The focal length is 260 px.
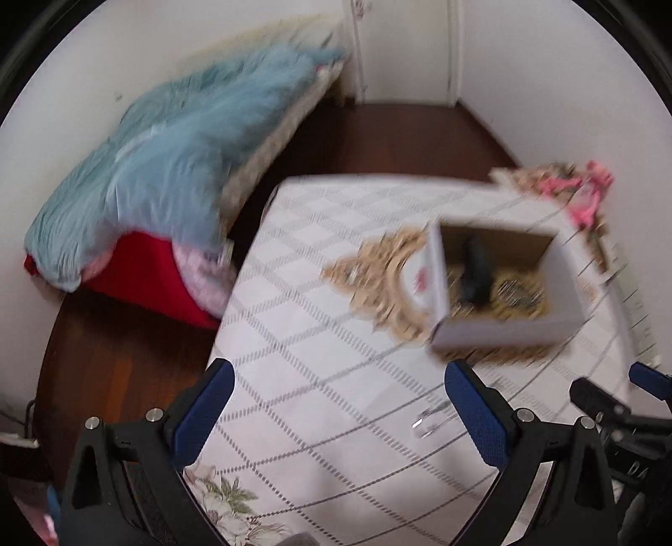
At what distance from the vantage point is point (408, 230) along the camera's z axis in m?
0.35

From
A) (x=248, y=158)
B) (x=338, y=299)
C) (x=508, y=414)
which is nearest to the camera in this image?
(x=508, y=414)

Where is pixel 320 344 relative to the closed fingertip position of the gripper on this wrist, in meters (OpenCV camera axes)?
(-0.018, 0.029, 0.143)

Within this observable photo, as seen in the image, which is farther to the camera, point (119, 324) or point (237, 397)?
point (119, 324)

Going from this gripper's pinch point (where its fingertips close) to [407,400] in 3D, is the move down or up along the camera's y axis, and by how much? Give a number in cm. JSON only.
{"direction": "down", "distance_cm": 7.8}

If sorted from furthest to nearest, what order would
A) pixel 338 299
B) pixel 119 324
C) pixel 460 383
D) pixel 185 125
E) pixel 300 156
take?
1. pixel 300 156
2. pixel 119 324
3. pixel 185 125
4. pixel 338 299
5. pixel 460 383

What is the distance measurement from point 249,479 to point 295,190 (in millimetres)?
438

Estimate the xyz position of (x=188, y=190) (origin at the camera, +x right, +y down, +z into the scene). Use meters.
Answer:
(-0.243, -0.155, 0.349)

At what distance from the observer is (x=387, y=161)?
126.7 centimetres

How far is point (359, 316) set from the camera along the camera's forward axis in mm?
287

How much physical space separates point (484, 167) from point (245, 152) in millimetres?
1297

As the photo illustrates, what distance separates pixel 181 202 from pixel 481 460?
525 millimetres

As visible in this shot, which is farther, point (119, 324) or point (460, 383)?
point (119, 324)

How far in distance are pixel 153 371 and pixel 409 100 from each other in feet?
8.77

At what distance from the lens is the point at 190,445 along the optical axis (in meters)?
0.06

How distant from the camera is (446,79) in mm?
1591

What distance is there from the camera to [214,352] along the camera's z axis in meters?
0.28

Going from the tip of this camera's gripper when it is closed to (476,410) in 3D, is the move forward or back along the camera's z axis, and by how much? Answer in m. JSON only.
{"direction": "back", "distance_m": 0.053}

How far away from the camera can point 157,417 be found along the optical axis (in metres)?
0.06

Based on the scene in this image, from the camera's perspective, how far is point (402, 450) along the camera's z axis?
0.660 feet

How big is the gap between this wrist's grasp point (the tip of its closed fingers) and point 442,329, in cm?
12.3

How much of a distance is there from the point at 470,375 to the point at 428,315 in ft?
0.63

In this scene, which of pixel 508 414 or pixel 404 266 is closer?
pixel 508 414

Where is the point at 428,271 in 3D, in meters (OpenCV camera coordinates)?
(0.103, -0.016, 0.280)

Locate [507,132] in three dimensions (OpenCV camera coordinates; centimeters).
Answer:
(102.2, -92.5, 109.9)

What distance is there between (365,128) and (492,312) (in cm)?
172.0

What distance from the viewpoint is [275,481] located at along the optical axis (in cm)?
19.4
